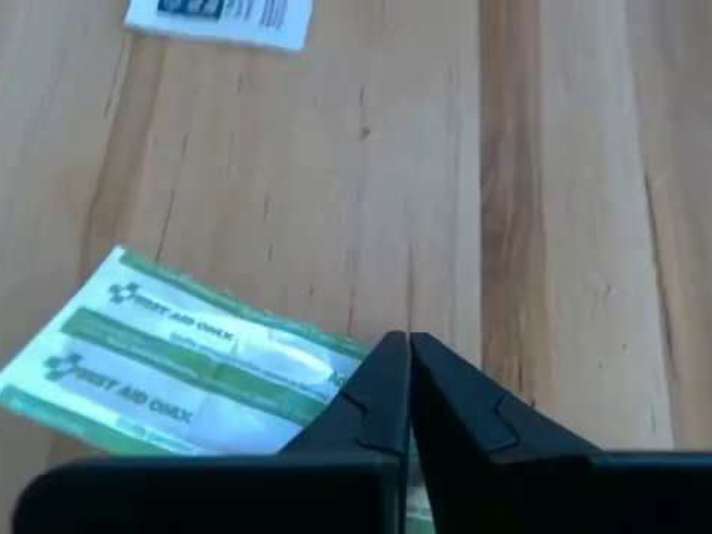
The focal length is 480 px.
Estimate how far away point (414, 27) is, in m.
0.140
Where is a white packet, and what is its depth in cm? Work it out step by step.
Location: (229, 27)
Endpoints: (126, 25), (307, 25)
Span in pixels = 307 − 126 = 181 px
Real span ≈ 5.3 cm
Distance = focal length × real span ÷ span in pixels = 480 × 5.3 ÷ 181 = 14.1 cm
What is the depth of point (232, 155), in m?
0.128
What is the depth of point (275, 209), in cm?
12.4
